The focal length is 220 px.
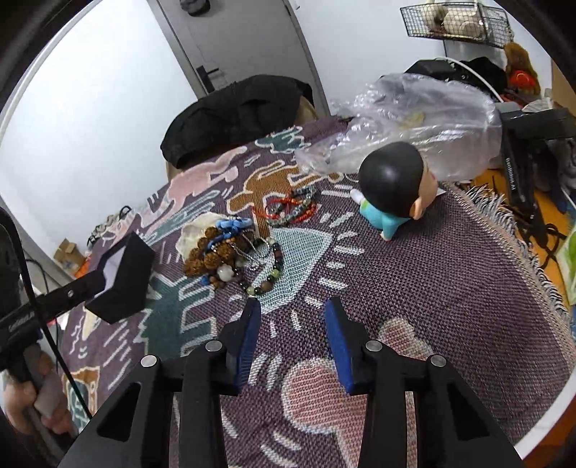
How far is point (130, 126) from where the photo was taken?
117.8 cm

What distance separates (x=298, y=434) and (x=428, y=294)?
146mm

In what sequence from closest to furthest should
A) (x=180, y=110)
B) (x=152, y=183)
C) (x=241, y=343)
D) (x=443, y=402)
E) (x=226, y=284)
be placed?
(x=443, y=402), (x=241, y=343), (x=226, y=284), (x=180, y=110), (x=152, y=183)

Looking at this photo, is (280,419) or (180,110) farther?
(180,110)

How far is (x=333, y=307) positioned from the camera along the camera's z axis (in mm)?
112

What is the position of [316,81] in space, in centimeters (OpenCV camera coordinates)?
(19.4, -128.2, 135.7)

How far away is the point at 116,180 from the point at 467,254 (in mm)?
2165

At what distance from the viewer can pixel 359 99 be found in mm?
277

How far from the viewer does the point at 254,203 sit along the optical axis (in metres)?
0.317

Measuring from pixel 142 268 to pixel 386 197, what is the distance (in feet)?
1.100

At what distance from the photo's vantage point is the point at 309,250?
8.85 inches

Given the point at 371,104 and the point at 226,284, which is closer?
the point at 226,284

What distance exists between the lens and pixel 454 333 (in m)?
0.124

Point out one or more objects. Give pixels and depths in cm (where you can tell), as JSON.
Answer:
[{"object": "crumpled clear plastic bag", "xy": [414, 119]}, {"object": "box", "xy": [122, 288], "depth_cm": 22.9}, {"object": "mixed-stone bracelet", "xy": [273, 275]}, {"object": "red bracelets", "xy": [292, 207]}, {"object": "big-headed figurine", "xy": [392, 187], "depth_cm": 14.7}]

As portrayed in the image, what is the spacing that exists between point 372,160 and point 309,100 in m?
0.638

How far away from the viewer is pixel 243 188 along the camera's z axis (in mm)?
359

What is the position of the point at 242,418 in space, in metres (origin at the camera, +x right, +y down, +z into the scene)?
(-0.039, 0.136, 0.136)

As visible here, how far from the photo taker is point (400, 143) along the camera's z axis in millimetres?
149
